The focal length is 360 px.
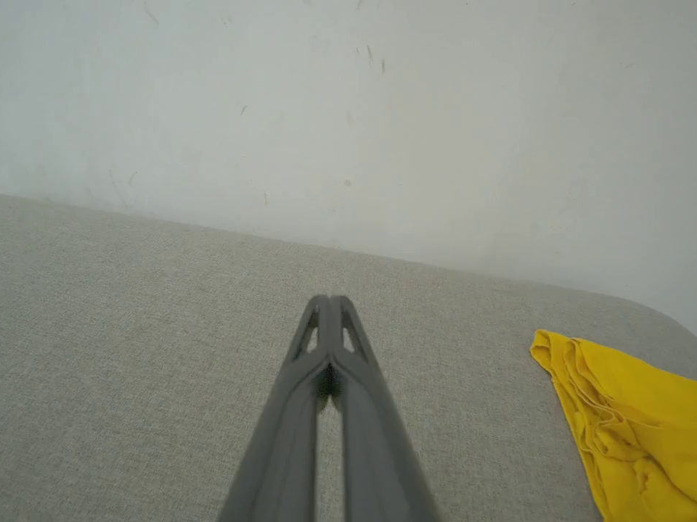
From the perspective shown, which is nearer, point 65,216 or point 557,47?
point 557,47

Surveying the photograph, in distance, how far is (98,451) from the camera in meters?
0.19

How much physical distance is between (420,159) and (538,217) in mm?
184

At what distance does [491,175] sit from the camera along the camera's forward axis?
0.48 m

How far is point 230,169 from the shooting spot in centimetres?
53.3

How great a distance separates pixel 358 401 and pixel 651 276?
0.63 meters

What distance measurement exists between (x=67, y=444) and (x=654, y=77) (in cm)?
61.9

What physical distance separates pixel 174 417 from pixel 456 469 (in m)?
0.17

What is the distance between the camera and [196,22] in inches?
16.79

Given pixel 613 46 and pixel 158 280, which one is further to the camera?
pixel 613 46

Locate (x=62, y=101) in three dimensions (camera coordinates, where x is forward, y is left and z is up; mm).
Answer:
(511, 434, 244)

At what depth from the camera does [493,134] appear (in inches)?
17.83

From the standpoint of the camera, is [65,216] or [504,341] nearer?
[504,341]

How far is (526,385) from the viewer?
0.28 metres

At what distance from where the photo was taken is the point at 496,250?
0.54 meters

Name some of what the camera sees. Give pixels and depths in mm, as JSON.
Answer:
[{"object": "garment", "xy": [667, 436], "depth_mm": 220}]

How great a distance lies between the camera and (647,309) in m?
0.45

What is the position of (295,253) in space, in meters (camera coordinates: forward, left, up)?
(0.412, 0.062, 0.009)
